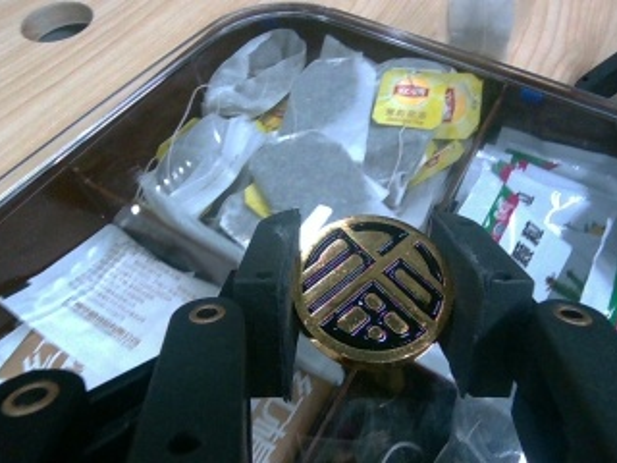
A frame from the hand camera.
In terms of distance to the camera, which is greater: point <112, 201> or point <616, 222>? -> Point <112, 201>.
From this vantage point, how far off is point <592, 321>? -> 66mm.
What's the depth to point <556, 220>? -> 156mm.
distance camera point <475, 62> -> 174mm.
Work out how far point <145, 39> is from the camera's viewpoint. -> 293mm.
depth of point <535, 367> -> 67mm.
